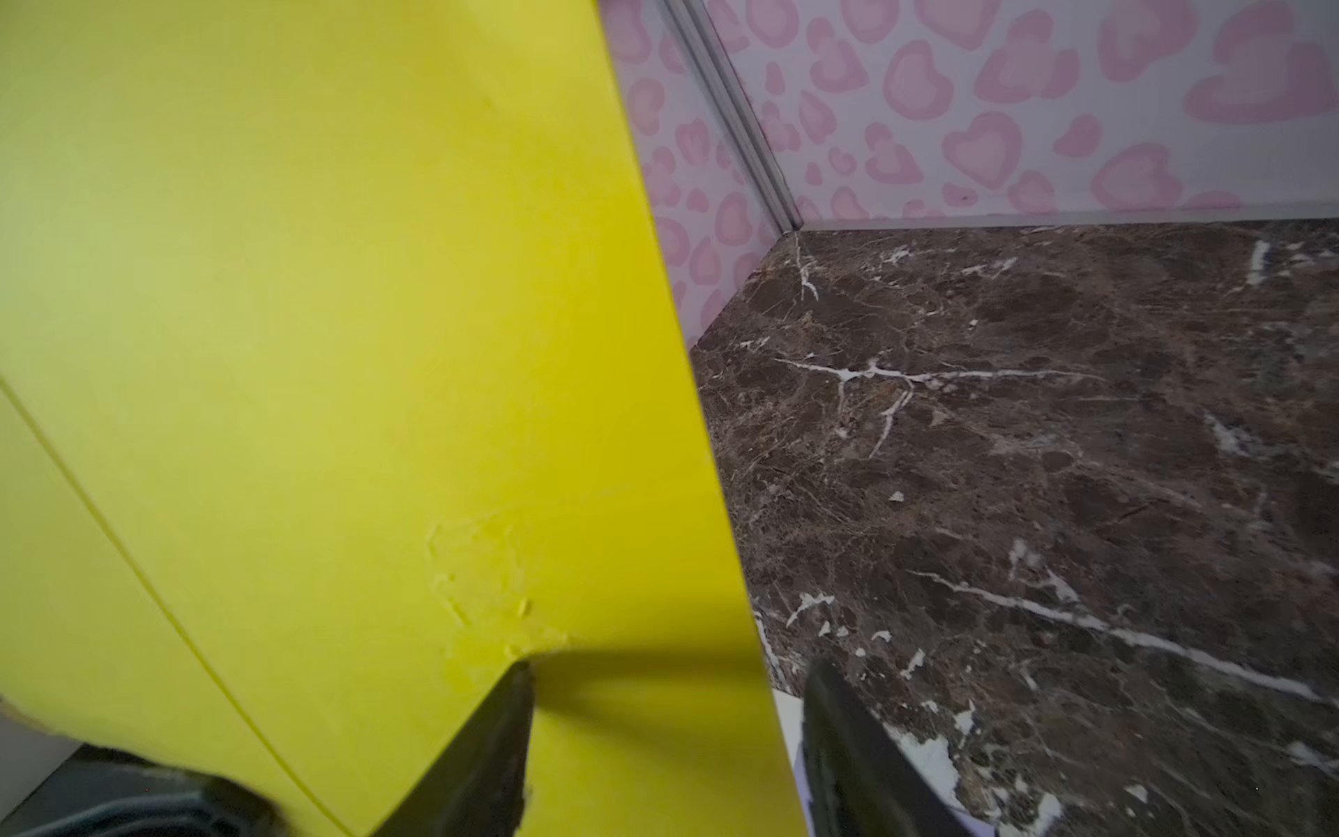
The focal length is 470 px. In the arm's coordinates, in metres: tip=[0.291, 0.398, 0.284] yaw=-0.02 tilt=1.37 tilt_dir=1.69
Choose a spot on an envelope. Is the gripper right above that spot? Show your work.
Envelope: pixel (326, 326)
Spot straight below the gripper: (667, 687)
Error right in the picture ≈ 0.000 m
Error up in the picture ≈ 0.018 m
Picture right, in the arm's axes = (cos(yaw), sin(yaw)) = (cos(-0.02), sin(-0.02)) = (1.000, -0.020)
Picture up, in the arm's axes = (-sin(yaw), cos(yaw)) = (0.020, 1.000)
Move = error right × picture right + error up × picture up = 0.000 × (1.000, -0.020) + 0.018 × (0.020, 1.000) = (0.000, 0.018) m
Target = tip + move = (0.291, 0.398) + (0.000, 0.018) = (0.291, 0.416) m
Distance to move = √(0.000² + 0.018²) = 0.018 m
Lined up (within 0.02 m)? 0.018 < 0.02, so yes
